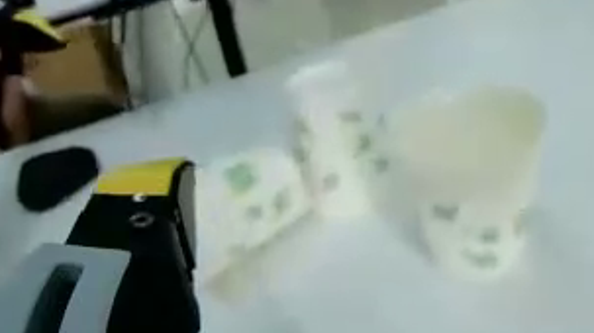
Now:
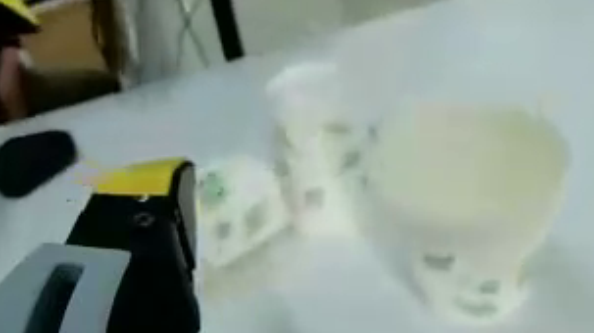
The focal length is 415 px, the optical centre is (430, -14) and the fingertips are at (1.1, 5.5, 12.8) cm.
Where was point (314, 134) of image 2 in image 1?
[331, 122]
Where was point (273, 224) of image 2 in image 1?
[295, 208]
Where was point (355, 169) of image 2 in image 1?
[369, 152]
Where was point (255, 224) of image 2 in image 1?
[281, 207]
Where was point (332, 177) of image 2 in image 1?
[348, 160]
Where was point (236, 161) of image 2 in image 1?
[256, 152]
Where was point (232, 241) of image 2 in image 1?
[262, 224]
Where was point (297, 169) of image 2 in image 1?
[314, 156]
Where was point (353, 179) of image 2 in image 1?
[367, 161]
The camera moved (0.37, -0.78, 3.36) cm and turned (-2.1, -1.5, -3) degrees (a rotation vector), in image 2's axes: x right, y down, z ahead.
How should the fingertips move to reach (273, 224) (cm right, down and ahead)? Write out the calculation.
Same point in image 1: (295, 208)
Lens distortion: too large to triangulate
Depth by eye ≈ 18.8 cm
Right of the camera ≈ -8.6 cm
Down from the camera ≈ 13.0 cm
Offset = (right, down, depth) - fingertips = (-8.6, 13.0, 18.8) - (1.1, 5.5, 12.8) = (-9.7, 7.5, 6.0) cm
Between the fingers? no
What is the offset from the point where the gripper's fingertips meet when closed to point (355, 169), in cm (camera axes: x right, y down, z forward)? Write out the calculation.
Same point in image 1: (369, 152)
Lens distortion: too large to triangulate
Depth by eye ≈ 20.7 cm
Right of the camera ≈ -4.0 cm
Down from the camera ≈ 9.9 cm
Offset = (right, down, depth) - fingertips = (-4.0, 9.9, 20.7) - (1.1, 5.5, 12.8) = (-5.1, 4.4, 7.9) cm
Between the fingers? no
